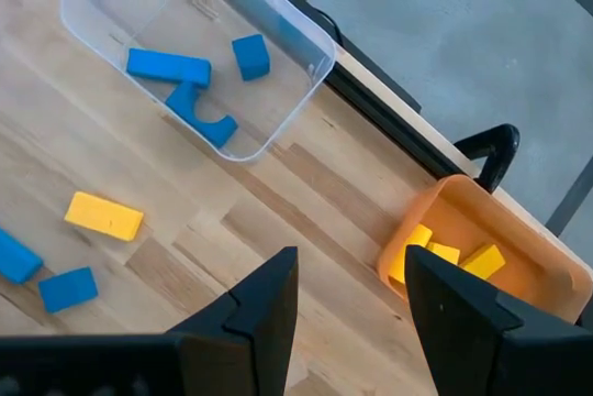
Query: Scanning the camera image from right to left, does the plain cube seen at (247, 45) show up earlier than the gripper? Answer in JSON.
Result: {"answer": "no"}
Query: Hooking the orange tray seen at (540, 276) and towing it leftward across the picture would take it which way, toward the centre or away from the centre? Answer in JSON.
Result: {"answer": "toward the centre"}
